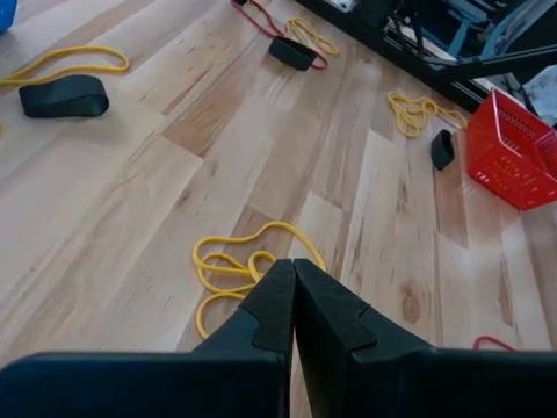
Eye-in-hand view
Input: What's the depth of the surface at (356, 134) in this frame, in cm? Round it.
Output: 41
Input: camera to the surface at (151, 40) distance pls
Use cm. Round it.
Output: 35
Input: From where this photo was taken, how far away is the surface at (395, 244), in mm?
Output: 334
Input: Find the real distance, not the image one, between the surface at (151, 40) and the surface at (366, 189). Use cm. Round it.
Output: 25
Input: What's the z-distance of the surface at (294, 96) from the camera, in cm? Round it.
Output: 40
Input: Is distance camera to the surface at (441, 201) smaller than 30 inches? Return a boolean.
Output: true
